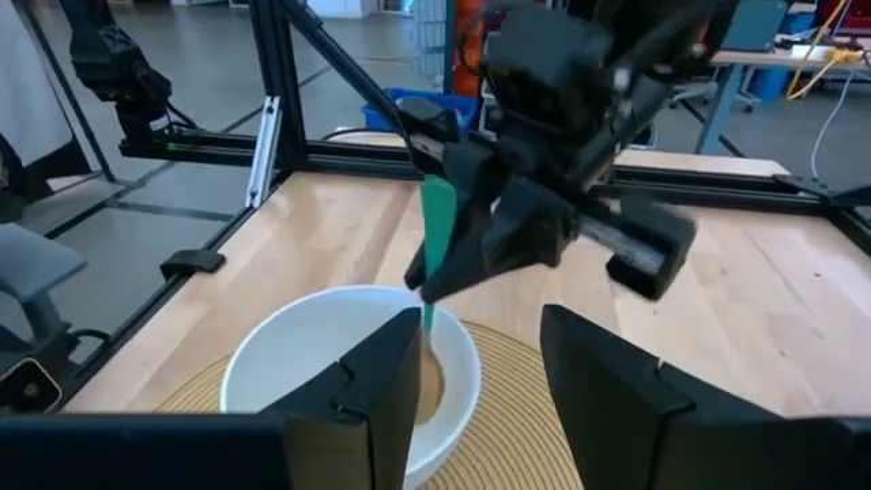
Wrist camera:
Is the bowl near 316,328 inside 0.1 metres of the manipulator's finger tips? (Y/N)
N.
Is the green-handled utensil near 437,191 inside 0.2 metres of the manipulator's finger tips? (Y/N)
Y.
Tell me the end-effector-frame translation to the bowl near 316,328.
0.098 metres left, 0.109 metres down and 0.178 metres forward.
